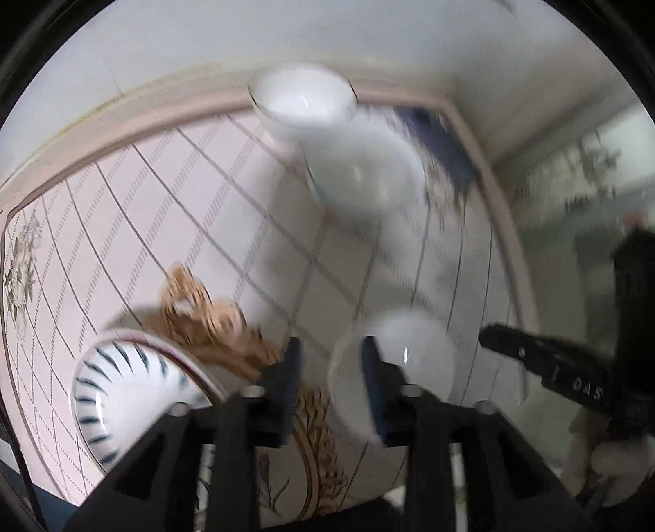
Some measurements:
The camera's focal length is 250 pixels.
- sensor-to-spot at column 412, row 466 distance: 4.3 cm
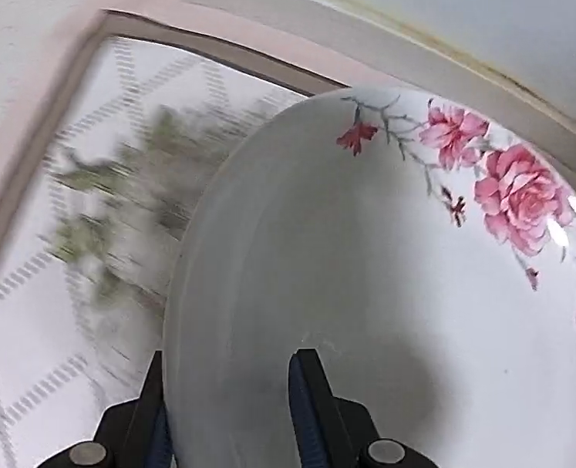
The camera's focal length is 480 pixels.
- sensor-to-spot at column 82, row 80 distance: 28.0 cm
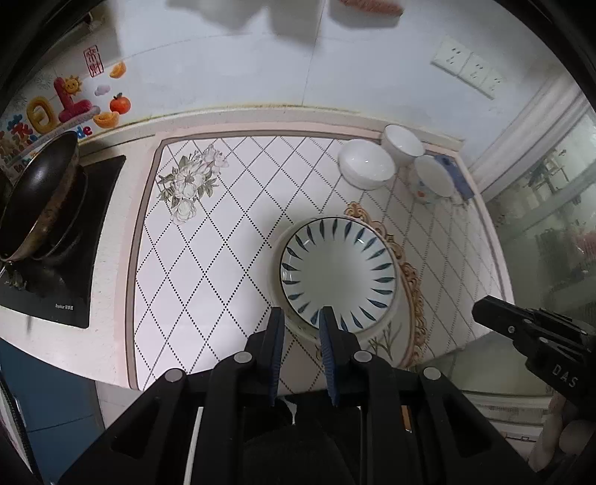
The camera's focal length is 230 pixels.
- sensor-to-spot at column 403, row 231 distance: 41.5 cm
